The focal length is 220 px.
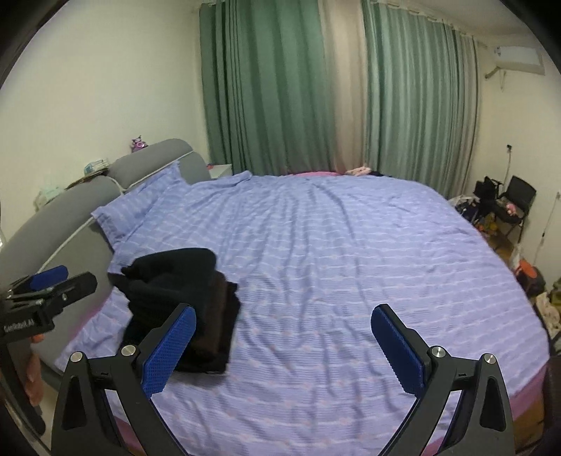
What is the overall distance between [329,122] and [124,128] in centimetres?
189.8

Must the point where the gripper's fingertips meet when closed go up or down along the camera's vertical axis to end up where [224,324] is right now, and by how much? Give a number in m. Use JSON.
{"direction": "down", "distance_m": 0.165}

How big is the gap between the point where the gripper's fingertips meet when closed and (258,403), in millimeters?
428

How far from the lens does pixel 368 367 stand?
0.443 metres

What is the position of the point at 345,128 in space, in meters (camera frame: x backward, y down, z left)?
(-2.005, -1.189, -0.642)

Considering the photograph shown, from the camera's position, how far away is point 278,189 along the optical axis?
1366 millimetres

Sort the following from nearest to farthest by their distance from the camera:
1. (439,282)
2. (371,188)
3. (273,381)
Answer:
1. (273,381)
2. (439,282)
3. (371,188)

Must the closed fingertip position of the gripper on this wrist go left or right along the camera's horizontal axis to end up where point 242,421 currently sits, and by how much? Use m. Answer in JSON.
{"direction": "left", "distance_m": 0.093}

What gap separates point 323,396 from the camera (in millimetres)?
402

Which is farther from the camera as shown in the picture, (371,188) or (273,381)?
(371,188)

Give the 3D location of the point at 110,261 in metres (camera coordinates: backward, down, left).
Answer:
(-0.712, 0.089, 0.753)

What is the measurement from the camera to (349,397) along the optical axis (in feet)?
1.281

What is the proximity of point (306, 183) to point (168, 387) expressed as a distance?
1.367m

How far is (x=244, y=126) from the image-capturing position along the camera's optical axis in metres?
2.067

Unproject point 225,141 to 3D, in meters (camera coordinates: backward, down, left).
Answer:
(-2.190, -1.123, 0.655)

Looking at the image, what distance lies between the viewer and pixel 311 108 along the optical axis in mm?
1957

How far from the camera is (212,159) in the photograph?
2.348 m

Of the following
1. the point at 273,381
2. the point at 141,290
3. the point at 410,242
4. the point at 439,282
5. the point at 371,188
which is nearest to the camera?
the point at 141,290

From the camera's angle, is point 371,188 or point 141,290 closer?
point 141,290

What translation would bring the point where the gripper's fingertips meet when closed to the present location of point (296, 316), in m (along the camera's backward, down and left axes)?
(-0.468, 0.179, -0.033)

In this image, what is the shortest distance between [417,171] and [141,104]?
2901mm

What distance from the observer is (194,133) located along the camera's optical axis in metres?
2.043

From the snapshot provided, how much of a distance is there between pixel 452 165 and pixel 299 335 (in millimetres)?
2847

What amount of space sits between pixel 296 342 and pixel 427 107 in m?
2.639

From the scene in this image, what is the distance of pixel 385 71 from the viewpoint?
5.099ft

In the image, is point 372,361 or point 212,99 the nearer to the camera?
point 372,361

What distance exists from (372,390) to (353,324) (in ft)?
0.664
